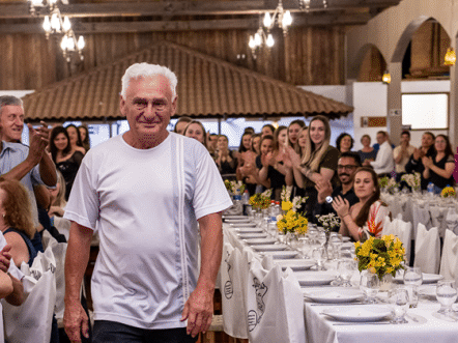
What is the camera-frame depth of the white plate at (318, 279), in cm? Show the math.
Edge pixels: (295, 276), (336, 277)
Real size parallel to the image plane ≈ 18.5 cm
Size in pixels = √((336 - 295)² + (277 - 276)²) = 41 px
Focal length ≈ 970 px
Distance from the camera = focal length × real size / size in pixels = 970 × 18.5 / 41 = 437.7 cm
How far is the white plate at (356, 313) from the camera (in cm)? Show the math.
Edge pixels: (322, 313), (392, 313)
Real size parallel to the image plane ≈ 24.4 cm
Size in pixels = 392 - 322 = 70 px
Distance from the camera = focal length × real size / size in pixels = 970 × 24.4 / 70 = 338.1 cm
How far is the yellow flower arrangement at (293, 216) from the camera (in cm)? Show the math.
Edge pixels: (290, 201), (290, 234)
Real size parallel to the image plane ≈ 19.7 cm
Size in pixels = 234 - 201 = 33 px
Distance from the camera = focal length × real size / size in pixels = 970 × 19.7 / 33 = 579.1 cm
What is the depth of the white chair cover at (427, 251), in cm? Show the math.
Edge pixels: (432, 226), (430, 273)
Real size parallel to the image plane ≈ 27.1 cm
Size in pixels = √((432 - 430)² + (273 - 226)²) = 47 px
Distance from the camera = focal length × real size / size in pixels = 970 × 27.1 / 47 = 559.3 cm
